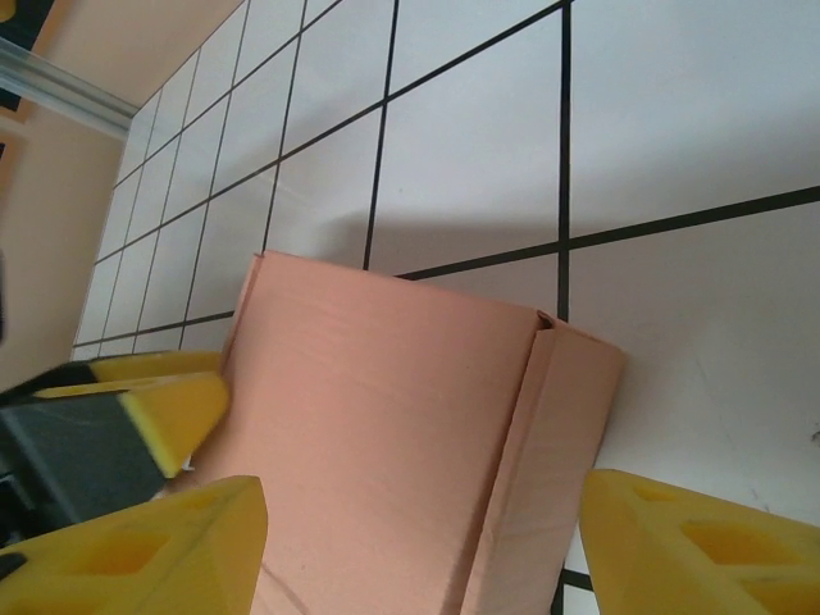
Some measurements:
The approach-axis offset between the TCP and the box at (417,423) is 3.7cm.
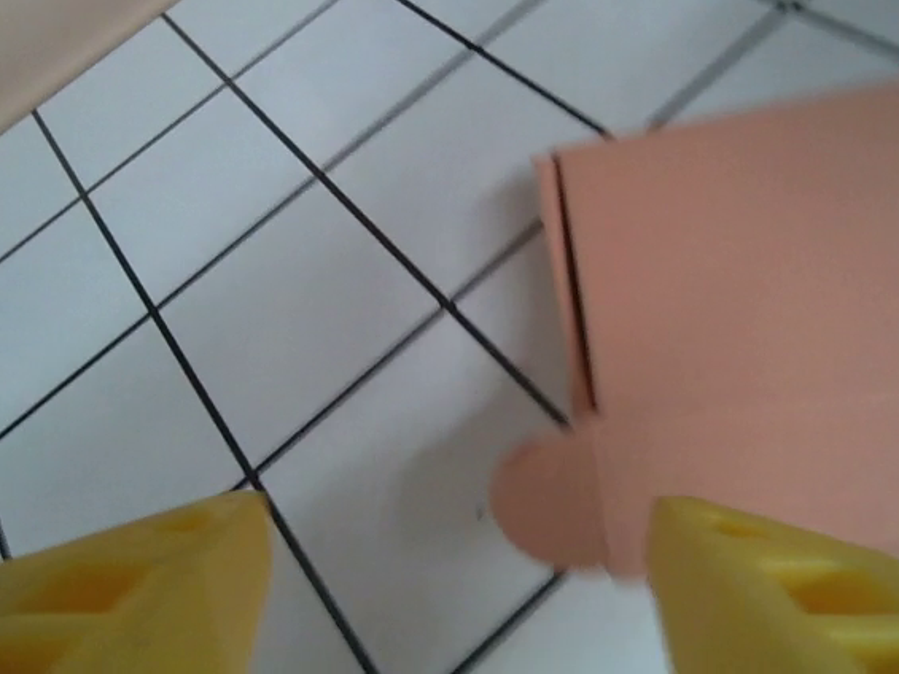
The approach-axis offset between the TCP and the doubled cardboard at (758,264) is 8.8cm.
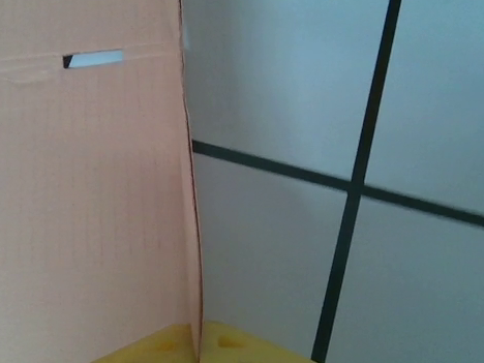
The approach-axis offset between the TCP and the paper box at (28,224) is 3.8cm.
